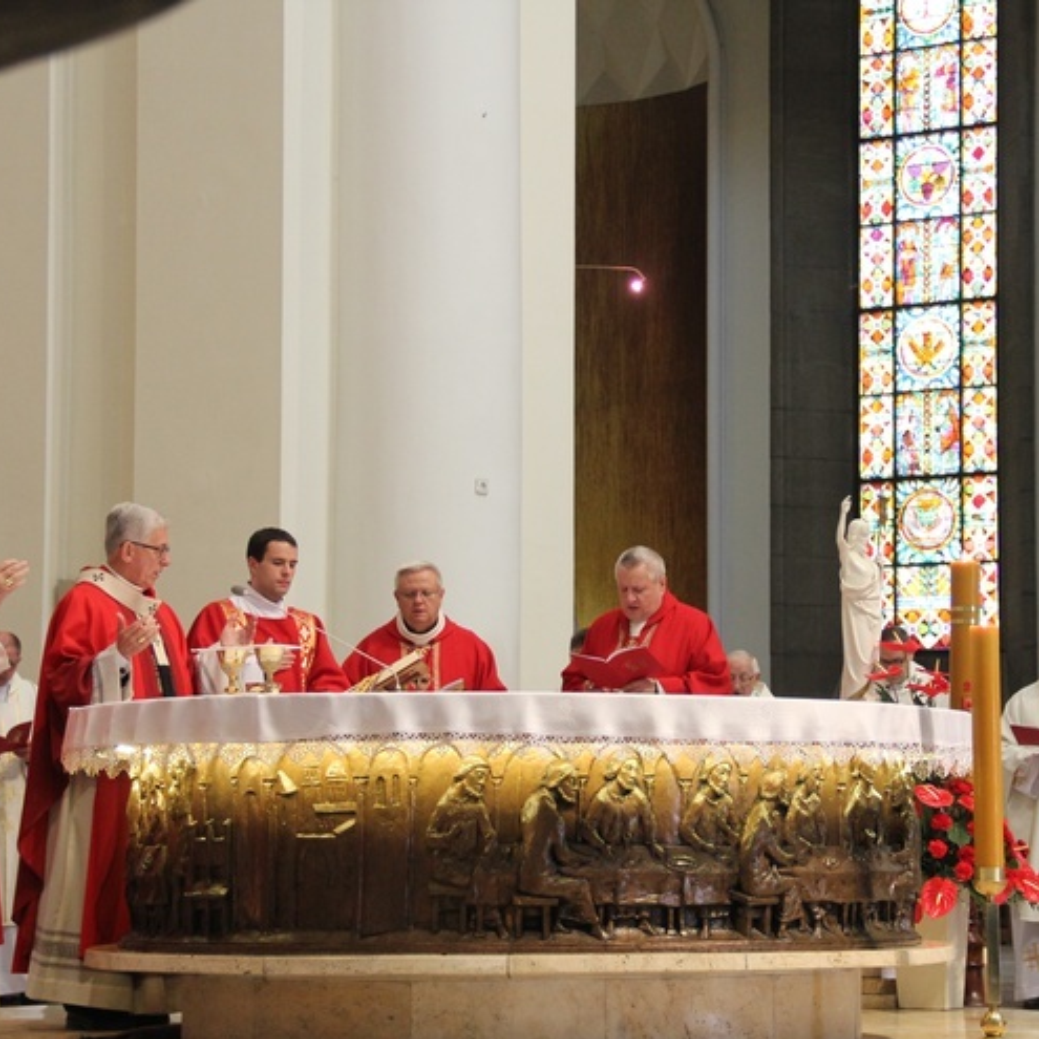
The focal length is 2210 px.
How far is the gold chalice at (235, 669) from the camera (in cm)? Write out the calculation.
Edge pixels: (233, 645), (233, 694)
Real size ≈ 14.8 cm
Size in pixels = 694 - 645 = 49 px
Depth = focal length * real size / size in pixels = 2210 * 14.8 / 49 = 667.5 cm
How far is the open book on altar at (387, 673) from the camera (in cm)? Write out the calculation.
Edge pixels: (348, 691), (426, 650)
Real size ≈ 26.8 cm
Size in pixels = sqrt((426 - 348)^2 + (691 - 650)^2) = 88 px
Depth = focal length * real size / size in pixels = 2210 * 26.8 / 88 = 673.0 cm
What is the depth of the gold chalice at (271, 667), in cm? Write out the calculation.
Edge pixels: (267, 643), (277, 692)
Real size ≈ 14.5 cm
Size in pixels = sqrt((277 - 267)^2 + (692 - 643)^2) = 50 px
Depth = focal length * real size / size in pixels = 2210 * 14.5 / 50 = 640.9 cm
